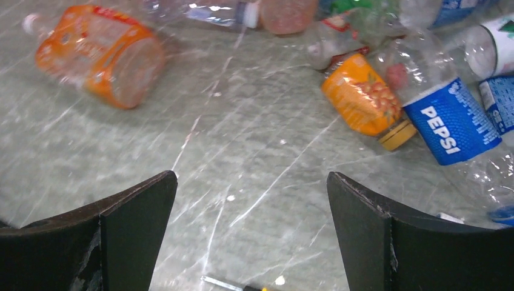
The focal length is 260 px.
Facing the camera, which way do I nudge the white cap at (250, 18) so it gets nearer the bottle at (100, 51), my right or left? right
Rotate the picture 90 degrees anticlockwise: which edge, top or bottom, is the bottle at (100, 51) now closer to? bottom
